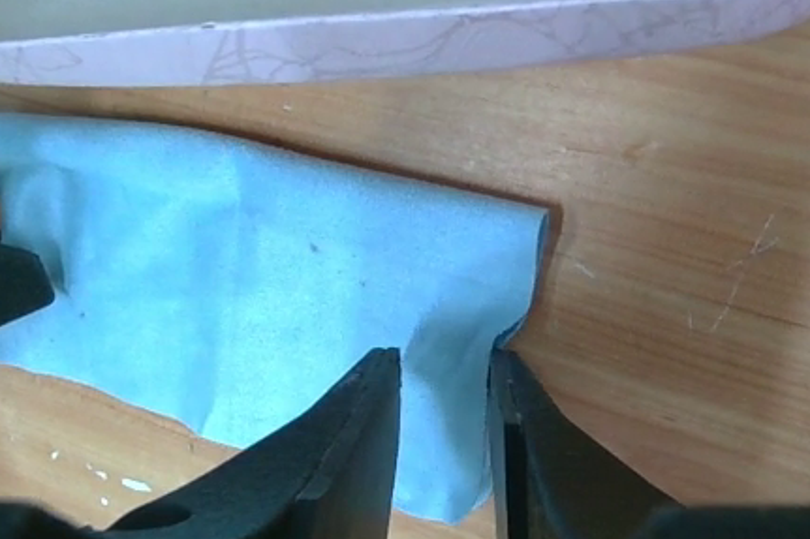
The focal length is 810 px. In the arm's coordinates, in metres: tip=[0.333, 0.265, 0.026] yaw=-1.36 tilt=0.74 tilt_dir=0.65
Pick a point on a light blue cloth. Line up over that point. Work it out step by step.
Light blue cloth: at (247, 260)
Spot straight below the gripper: (452, 364)
Offset right in the image ≈ -0.044 m
Offset up in the image ≈ 0.017 m
Image right, in the arm's axes = (cos(yaw), sin(yaw)) = (cos(-1.36), sin(-1.36)) = (0.209, -0.978)
Image up, in the arm's axes = (-sin(yaw), cos(yaw)) = (0.978, 0.209)
Move = offset right * image right + offset up * image up = -0.044 * (0.209, -0.978) + 0.017 * (0.978, 0.209) = (0.007, 0.047) m
Goal = tip + move = (0.333, 0.265) + (0.007, 0.047) = (0.340, 0.312) m
Length of the move = sqrt(0.007^2 + 0.047^2) = 0.048 m
Lined up before moving (within 0.02 m)? 0.048 >= 0.02, so no
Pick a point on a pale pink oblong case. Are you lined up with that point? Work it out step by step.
Pale pink oblong case: at (491, 36)
Spot straight below the gripper: (452, 364)
Offset right in the image ≈ 0.024 m
Offset up in the image ≈ 0.056 m
Image right, in the arm's axes = (cos(yaw), sin(yaw)) = (cos(-1.36), sin(-1.36)) = (0.209, -0.978)
Image up, in the arm's axes = (-sin(yaw), cos(yaw)) = (0.978, 0.209)
Move = offset right * image right + offset up * image up = 0.024 * (0.209, -0.978) + 0.056 * (0.978, 0.209) = (0.060, -0.012) m
Goal = tip + move = (0.333, 0.265) + (0.060, -0.012) = (0.393, 0.253) m
Length of the move = sqrt(0.060^2 + (-0.012)^2) = 0.061 m
Lined up (within 0.02 m)? 0.061 >= 0.02, so no
